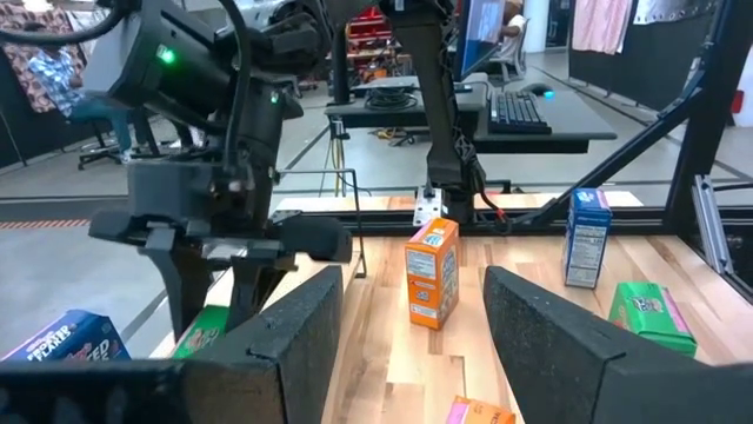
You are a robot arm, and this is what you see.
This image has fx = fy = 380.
the orange box at (432, 245) length (centimeters) = 13.6
Euclidean the green box at (644, 312)–the orange box at (432, 245) (centimeters) = 20.9
